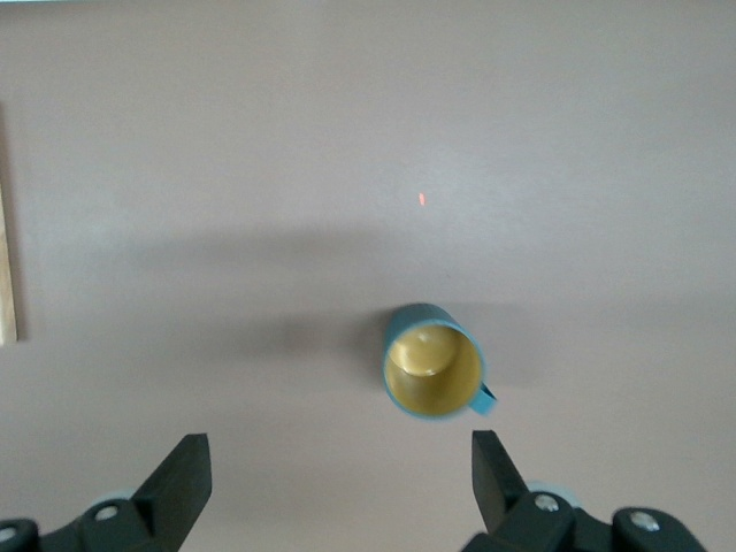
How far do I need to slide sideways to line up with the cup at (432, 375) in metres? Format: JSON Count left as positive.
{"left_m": -0.074}

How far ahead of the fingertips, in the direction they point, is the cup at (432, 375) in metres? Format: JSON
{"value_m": 0.267}

